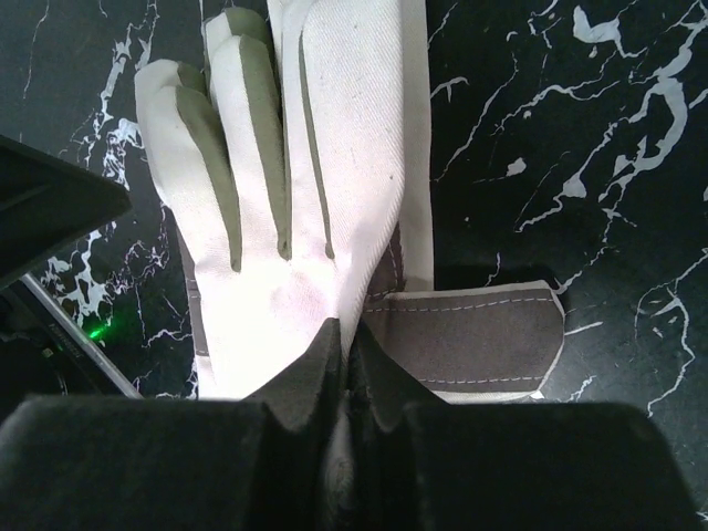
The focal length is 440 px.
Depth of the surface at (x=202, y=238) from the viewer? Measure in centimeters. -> 19 cm.
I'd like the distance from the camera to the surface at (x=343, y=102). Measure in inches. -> 5 in.
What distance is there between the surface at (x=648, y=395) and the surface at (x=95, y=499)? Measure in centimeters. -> 18 cm.
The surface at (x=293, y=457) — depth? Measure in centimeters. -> 5 cm.
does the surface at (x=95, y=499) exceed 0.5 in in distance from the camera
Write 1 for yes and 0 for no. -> 1
